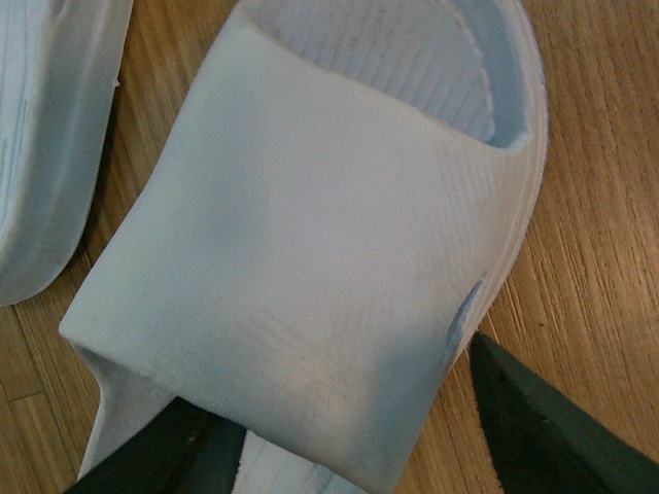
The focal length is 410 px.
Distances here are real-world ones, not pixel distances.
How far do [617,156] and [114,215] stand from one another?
17.1cm

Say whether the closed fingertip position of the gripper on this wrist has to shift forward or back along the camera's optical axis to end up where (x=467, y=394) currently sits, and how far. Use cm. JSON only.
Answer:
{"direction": "forward", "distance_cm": 3.6}

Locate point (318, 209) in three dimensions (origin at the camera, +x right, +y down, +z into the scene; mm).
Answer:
(-2, -8, 82)

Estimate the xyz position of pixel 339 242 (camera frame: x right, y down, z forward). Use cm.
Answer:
(0.2, -0.2, 8.1)

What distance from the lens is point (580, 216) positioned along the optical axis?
0.422 feet

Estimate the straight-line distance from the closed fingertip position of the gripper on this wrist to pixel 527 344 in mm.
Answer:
66

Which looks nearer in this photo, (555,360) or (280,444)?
(280,444)

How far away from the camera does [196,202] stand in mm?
81

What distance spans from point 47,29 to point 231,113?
0.07 m

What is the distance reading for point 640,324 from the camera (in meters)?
0.13

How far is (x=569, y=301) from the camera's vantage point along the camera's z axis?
13.1 centimetres

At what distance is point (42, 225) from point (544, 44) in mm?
168

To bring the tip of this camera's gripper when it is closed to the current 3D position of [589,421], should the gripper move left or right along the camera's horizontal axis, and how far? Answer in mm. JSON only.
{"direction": "right", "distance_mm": 37}

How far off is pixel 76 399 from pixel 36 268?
0.06 meters

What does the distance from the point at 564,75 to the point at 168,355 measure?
0.446 ft

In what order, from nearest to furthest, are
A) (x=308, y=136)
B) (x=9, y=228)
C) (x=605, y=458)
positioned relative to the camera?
(x=605, y=458) < (x=308, y=136) < (x=9, y=228)

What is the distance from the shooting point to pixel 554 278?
13.1 cm

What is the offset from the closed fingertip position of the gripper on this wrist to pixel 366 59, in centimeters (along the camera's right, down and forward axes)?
(0.1, -7.0, 0.1)

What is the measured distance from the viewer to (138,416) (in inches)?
5.10

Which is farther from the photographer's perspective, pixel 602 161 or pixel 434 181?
pixel 602 161

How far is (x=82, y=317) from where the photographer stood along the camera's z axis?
0.08 metres

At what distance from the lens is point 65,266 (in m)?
0.15

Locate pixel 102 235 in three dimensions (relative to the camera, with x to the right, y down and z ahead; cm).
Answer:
(-8.4, -0.6, 15.1)

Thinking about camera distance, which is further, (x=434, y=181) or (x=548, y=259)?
(x=548, y=259)

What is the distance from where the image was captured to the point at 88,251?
0.500 feet

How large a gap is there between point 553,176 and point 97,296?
12.9cm

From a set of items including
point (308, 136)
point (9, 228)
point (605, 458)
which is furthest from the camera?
point (9, 228)
